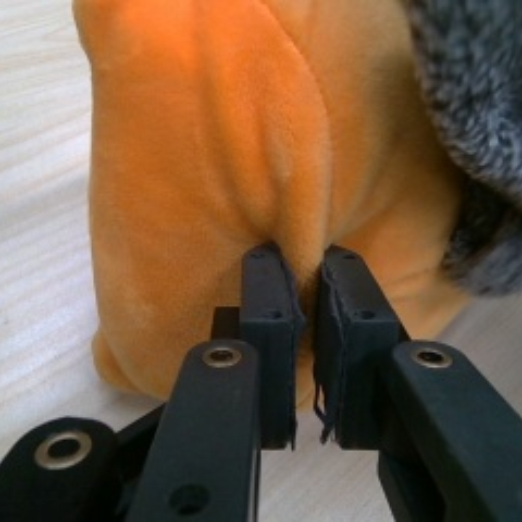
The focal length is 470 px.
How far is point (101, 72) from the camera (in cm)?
9.2
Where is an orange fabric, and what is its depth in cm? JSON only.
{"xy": [266, 144], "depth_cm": 9.1}
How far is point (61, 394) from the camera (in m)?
0.148
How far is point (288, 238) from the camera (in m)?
0.096
